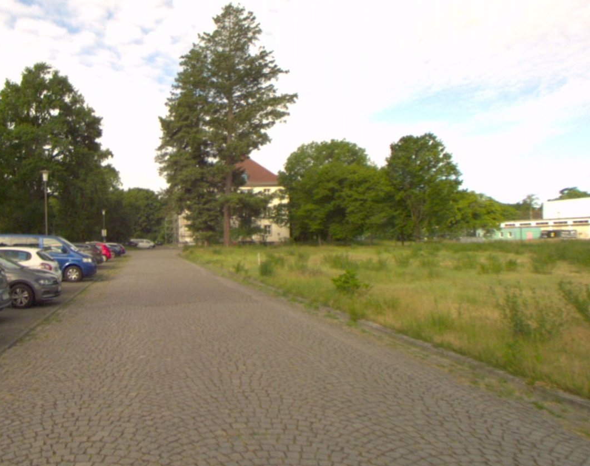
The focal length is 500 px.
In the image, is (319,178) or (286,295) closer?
(286,295)

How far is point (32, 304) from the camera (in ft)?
35.9

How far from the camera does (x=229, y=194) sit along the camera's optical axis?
57.4 meters

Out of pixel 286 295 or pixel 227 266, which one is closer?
pixel 286 295

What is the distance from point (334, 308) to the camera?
11.6 m

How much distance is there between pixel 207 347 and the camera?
7505mm

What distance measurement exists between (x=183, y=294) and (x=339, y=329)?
5987 mm

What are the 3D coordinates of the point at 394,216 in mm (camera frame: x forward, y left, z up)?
(55821, -9064, 1631)

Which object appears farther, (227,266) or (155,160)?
(155,160)

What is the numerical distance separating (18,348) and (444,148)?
177 ft

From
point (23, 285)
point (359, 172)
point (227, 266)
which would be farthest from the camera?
point (359, 172)

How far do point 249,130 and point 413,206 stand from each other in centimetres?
2158

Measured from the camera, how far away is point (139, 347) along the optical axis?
291 inches

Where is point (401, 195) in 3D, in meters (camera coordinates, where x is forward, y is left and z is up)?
(53.09, -9.19, 3.50)

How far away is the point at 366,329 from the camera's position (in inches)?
380

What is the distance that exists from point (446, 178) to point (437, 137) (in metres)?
4.38

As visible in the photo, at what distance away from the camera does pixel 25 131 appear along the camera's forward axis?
5809cm

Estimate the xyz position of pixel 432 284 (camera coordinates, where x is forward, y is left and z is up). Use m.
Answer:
(16.45, -3.71, -1.52)

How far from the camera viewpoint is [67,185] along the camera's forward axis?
206ft

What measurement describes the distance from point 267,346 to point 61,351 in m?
3.18

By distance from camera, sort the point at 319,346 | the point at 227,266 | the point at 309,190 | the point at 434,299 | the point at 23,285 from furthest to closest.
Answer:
the point at 309,190
the point at 227,266
the point at 434,299
the point at 23,285
the point at 319,346

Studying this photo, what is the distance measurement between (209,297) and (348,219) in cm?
5599

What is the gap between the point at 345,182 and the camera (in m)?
70.0
